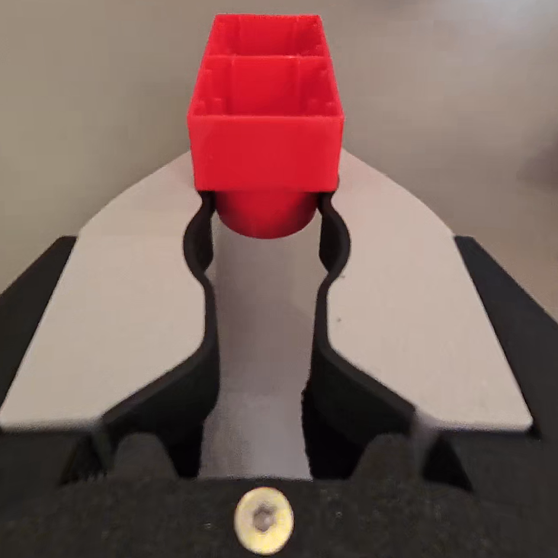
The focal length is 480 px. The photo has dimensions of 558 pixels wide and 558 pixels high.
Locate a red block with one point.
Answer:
(266,106)

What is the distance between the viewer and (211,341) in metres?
0.076

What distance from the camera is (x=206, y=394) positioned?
3.10 inches

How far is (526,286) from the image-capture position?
24.7 cm

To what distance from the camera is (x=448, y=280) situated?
0.085 meters

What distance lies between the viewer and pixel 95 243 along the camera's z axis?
0.091m

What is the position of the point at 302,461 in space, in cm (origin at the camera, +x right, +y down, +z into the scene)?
(0.9, 6.6, 19.9)

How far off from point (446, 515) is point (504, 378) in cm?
2.4

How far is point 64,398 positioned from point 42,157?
0.154 meters

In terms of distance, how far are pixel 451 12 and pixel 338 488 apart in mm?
304

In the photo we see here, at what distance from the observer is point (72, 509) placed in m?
0.055

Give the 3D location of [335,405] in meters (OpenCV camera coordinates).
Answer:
(0.008, 0.018, 0.078)

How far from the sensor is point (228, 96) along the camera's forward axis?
11.3 centimetres

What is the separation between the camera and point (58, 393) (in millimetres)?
69
